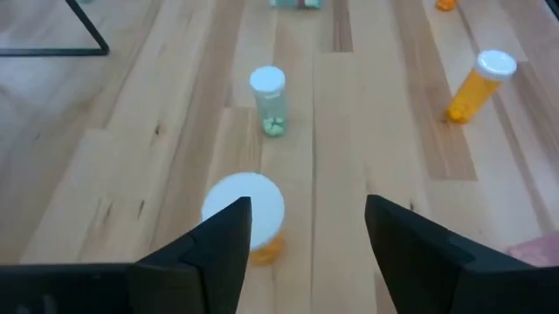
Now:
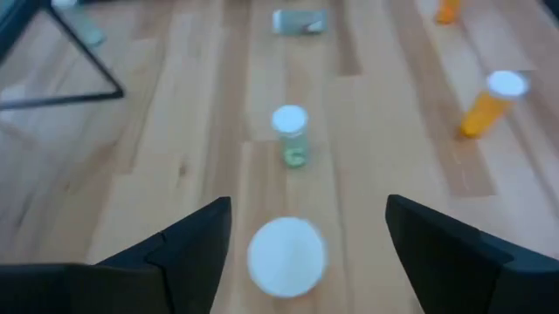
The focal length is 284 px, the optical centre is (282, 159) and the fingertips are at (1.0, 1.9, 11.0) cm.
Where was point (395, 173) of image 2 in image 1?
[374, 150]
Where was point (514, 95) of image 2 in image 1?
[503, 74]
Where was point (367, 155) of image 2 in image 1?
[348, 131]
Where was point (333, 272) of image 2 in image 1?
[299, 239]
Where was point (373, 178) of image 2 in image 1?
[351, 153]
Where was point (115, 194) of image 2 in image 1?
[85, 149]
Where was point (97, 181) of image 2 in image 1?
[68, 135]
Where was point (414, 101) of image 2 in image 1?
[403, 82]
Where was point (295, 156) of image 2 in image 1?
[274, 125]
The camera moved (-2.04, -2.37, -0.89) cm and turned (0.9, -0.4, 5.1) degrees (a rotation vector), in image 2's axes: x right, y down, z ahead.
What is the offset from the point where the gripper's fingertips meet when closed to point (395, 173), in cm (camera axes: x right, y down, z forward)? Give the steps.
Same point in image 1: (374, 150)
Lens distortion: small
With the camera's turn undone = (374, 150) rotated by (-0.9, 0.4, -5.1) degrees = (375, 146)
Disparity in y = 146 - 173 = -27 px
Pixels from centre = 146 - 159 = -13 px
Depth = (focal length * move down - pixels from centre * move ahead) / disparity = (284 * (-2.37) - (-13) * (-0.89)) / (-27) = (-673.08 - 11.57) / (-27) = -684.65 / (-27) = 25.4 cm
Right of the camera = (x - centre x) * depth / focal length = (395 - 282) * 25.4 / 284 = 10.1 cm
Down from the camera = (y - centre y) * depth / focal length = (173 - 159) * 25.4 / 284 = 1.3 cm
Offset = (right, down, depth) - fingertips = (10.1, 1.3, 25.4) - (1.0, 1.9, 11.0) = (9.1, -0.6, 14.4) cm
Between the fingers? no
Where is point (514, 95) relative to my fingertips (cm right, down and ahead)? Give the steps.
Same point in image 1: (503, 74)
Lens distortion: small
With the camera's turn undone = (503, 74) rotated by (-0.9, 0.4, -5.1) degrees = (497, 59)
Disparity in y = 59 - 95 = -36 px
Pixels from centre = 59 - 159 = -100 px
Depth = (focal length * move down - pixels from centre * move ahead) / disparity = (284 * (-2.37) - (-100) * (-0.89)) / (-36) = (-673.08 - 89) / (-36) = -762.08 / (-36) = 21.2 cm
Right of the camera ≈ 17.6 cm
Down from the camera ≈ -4.9 cm
Offset = (right, down, depth) - fingertips = (17.6, -4.9, 21.2) - (1.0, 1.9, 11.0) = (16.6, -6.8, 10.2) cm
Between the fingers? no
